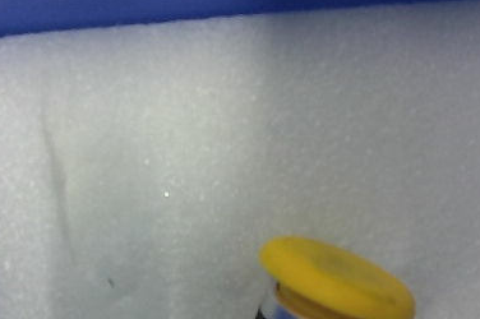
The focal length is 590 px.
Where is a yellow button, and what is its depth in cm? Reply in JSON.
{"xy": [332, 278], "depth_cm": 13.0}
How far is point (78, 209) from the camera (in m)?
0.161
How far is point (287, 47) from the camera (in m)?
0.158
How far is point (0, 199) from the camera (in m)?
0.161
